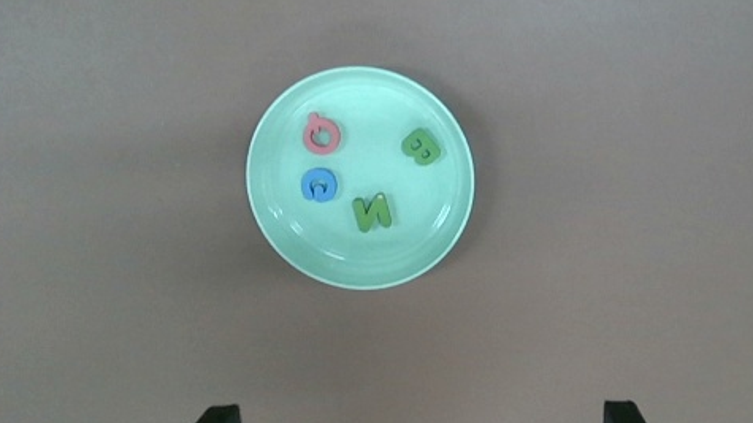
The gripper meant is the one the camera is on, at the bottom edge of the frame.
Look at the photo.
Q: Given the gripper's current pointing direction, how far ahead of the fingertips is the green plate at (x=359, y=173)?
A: ~39.7 cm
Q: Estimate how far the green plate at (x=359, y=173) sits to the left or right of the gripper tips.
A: left: 7.9 cm
